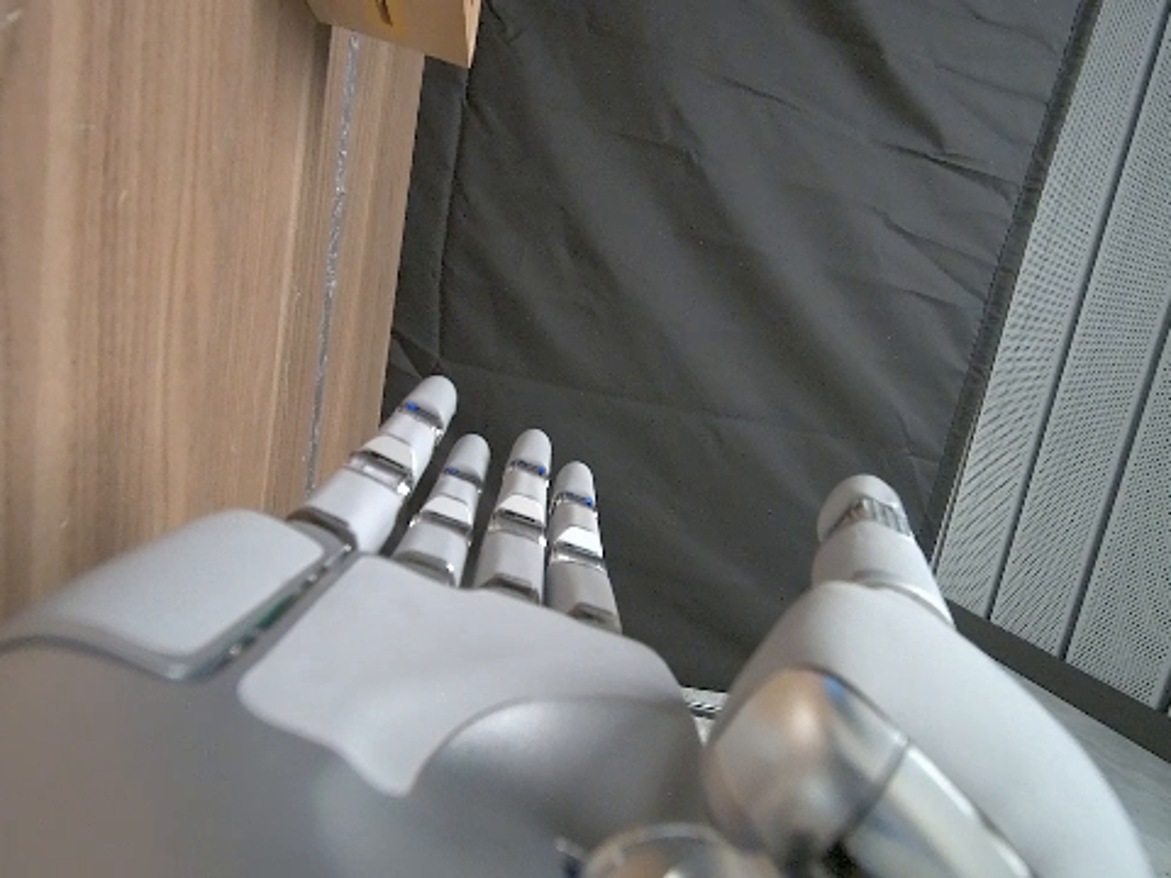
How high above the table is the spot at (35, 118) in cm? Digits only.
0.0
